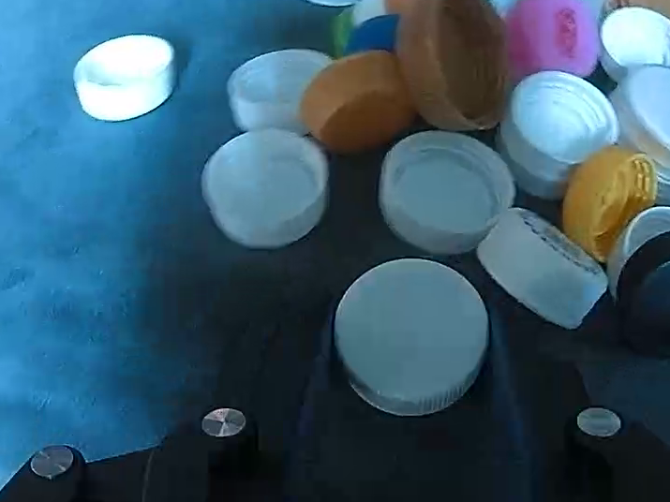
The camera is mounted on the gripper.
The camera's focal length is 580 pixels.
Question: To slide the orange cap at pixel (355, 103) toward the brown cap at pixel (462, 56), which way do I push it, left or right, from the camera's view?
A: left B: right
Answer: B

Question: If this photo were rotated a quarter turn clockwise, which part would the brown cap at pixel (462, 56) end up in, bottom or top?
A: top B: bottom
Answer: B

